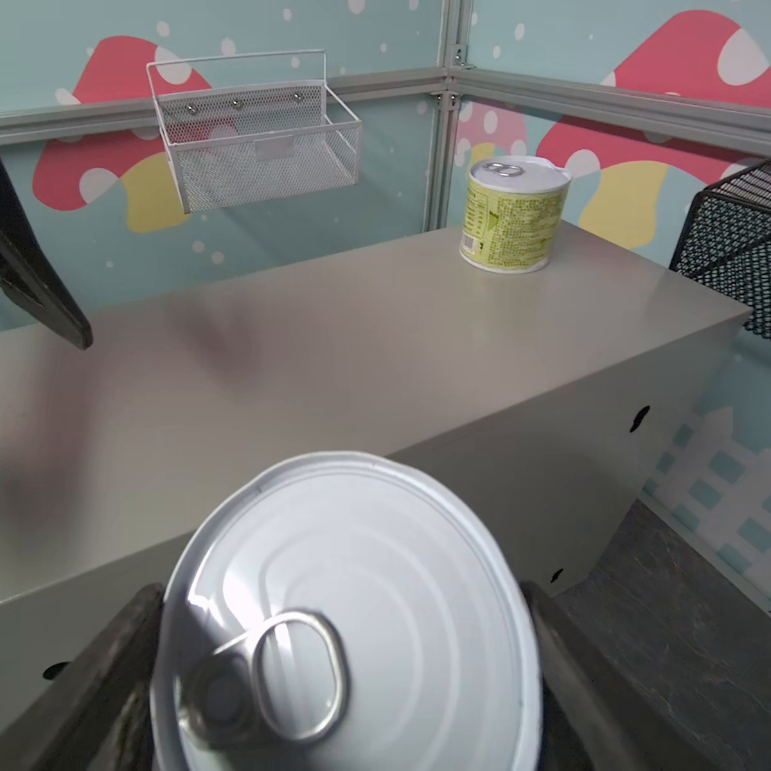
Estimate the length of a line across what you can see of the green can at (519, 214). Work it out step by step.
True span ≈ 6.9 cm
Opposite edges: (465, 208), (559, 219)
Span in the image = √((559 − 465)² + (219 − 208)²) = 95 px
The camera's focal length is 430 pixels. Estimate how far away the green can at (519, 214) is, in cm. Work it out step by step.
Distance from the camera = focal length × true span / span in the image = 430 × 6.9 / 95 = 31.2 cm
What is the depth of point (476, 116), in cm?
74.1
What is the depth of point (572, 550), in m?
0.431
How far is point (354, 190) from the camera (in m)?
0.799
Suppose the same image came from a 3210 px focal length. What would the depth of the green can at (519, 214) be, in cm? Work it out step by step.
Distance from the camera = focal length × true span / span in the image = 3210 × 6.9 / 95 = 233.1 cm
